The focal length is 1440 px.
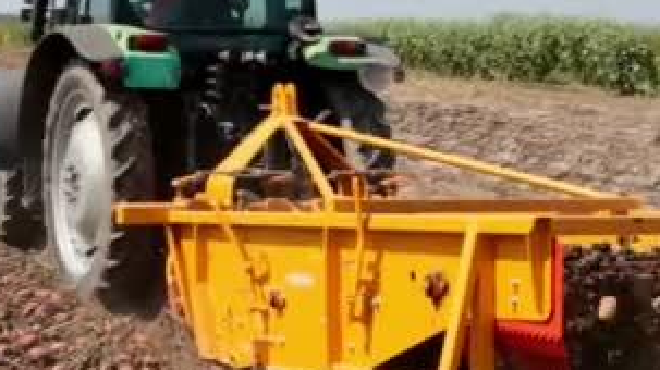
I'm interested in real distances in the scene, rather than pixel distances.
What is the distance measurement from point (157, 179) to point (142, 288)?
0.61 metres

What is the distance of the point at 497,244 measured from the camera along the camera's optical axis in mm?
3773

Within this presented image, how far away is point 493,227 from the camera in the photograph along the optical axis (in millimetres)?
3734

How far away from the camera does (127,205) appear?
17.8 ft

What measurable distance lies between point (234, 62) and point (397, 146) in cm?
157

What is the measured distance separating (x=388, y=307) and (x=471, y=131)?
1047 centimetres

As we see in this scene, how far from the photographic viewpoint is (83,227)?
6.64 metres

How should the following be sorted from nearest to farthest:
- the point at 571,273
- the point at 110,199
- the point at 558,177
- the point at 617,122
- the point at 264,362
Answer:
the point at 571,273 < the point at 264,362 < the point at 110,199 < the point at 558,177 < the point at 617,122

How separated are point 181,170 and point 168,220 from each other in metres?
1.32

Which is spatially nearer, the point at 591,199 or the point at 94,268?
the point at 591,199

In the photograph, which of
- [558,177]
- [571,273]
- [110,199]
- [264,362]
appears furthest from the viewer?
[558,177]

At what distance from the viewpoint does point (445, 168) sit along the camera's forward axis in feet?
37.2

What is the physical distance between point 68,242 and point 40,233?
1691 mm

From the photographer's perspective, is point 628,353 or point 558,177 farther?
point 558,177

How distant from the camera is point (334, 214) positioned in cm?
436

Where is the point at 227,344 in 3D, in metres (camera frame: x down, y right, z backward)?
(0.56, -0.36, -5.08)

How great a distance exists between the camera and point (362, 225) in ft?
14.0

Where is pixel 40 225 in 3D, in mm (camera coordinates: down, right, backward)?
(237, -1697, -8385)

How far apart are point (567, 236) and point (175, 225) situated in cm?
196

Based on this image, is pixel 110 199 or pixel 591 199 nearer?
pixel 591 199

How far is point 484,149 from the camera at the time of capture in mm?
13337

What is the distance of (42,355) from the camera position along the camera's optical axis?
573 centimetres

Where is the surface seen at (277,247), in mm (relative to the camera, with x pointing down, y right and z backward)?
(203, -171, -4712)
